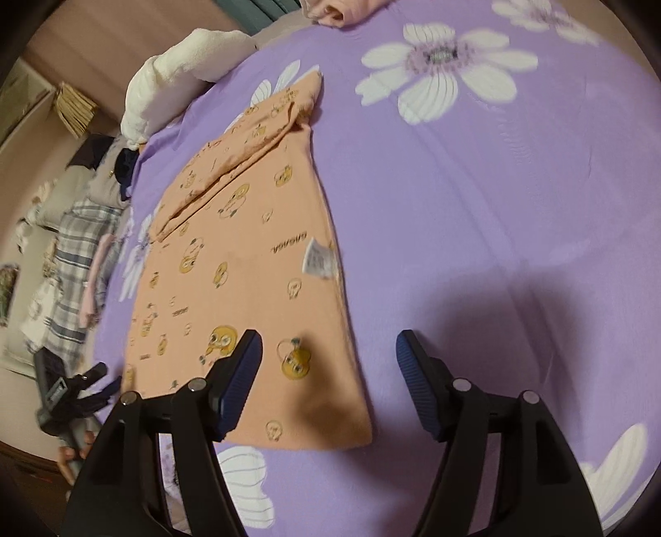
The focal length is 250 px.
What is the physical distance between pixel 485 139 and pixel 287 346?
0.197 m

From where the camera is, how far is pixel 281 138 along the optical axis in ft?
0.857

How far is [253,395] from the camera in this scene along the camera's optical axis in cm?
14.9

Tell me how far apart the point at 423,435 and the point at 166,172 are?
71.7 centimetres

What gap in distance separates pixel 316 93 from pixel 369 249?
240 mm

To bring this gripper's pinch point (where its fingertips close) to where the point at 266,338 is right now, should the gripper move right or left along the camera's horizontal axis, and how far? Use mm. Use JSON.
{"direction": "left", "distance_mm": 45}

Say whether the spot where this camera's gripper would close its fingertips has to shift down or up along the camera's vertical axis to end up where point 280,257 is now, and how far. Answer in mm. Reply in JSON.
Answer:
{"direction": "up", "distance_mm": 46}

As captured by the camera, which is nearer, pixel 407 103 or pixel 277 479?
pixel 277 479

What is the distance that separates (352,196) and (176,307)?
222 millimetres

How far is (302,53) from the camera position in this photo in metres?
0.350

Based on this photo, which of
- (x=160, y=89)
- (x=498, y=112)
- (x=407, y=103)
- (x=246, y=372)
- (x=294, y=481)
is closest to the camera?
(x=246, y=372)

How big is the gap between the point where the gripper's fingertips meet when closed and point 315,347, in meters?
0.020

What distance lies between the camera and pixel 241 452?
0.451 feet

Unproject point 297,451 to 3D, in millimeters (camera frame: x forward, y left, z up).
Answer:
(122, 20, -108)

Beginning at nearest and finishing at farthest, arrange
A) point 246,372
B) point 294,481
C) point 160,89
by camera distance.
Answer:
point 246,372
point 294,481
point 160,89

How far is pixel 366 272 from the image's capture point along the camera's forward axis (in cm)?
14.9

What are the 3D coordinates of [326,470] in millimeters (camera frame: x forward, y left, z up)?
(109, 3, -112)

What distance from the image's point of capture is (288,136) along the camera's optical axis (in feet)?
0.821

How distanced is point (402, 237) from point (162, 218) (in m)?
0.403

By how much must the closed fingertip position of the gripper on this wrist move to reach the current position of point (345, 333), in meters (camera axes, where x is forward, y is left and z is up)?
(0.009, -0.007, 0.001)

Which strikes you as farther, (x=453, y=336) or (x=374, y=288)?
(x=374, y=288)

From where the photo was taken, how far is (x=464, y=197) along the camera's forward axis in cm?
13.3

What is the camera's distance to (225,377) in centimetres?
7.9

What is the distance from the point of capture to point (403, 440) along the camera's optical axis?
100 millimetres

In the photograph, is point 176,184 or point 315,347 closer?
point 315,347

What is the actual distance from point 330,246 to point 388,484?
0.482ft

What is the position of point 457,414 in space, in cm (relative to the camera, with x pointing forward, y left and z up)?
(6.2, -3.9, -4.5)
